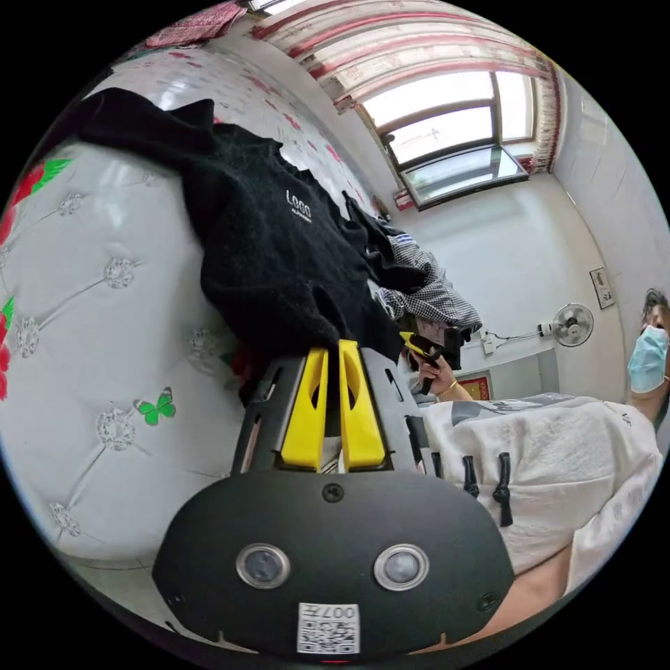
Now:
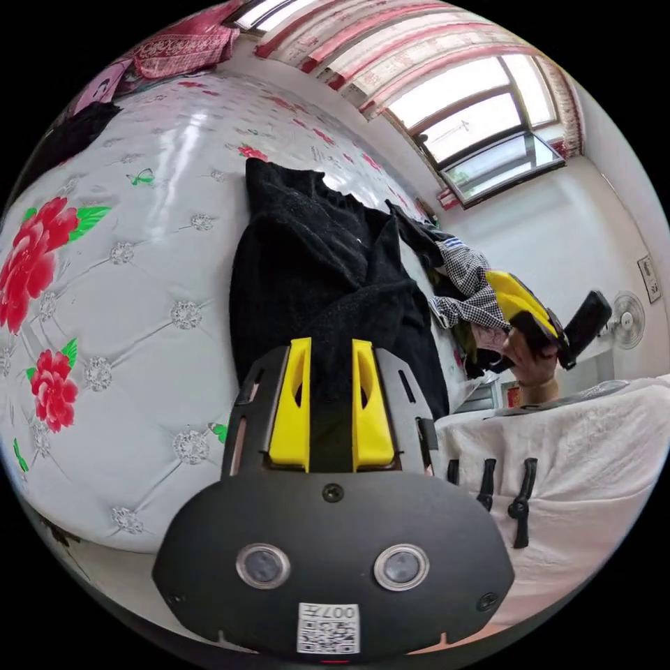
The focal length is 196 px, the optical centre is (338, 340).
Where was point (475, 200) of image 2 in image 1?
[430, 203]
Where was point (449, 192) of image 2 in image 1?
[406, 194]
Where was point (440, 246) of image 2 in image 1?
[391, 241]
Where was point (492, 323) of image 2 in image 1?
[436, 317]
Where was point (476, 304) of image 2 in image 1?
[422, 298]
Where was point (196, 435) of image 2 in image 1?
[120, 414]
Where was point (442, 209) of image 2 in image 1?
[396, 209]
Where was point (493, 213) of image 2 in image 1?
[446, 218]
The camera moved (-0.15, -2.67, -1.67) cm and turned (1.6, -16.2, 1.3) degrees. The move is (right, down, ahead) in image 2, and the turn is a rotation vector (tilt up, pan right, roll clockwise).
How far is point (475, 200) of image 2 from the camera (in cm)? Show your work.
Same point in image 1: (430, 203)
Lens distortion: too large to triangulate
Estimated depth ≈ 137.1 cm
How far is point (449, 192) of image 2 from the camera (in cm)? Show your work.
Same point in image 1: (406, 194)
Lens distortion: too large to triangulate
Estimated depth ≈ 158.7 cm
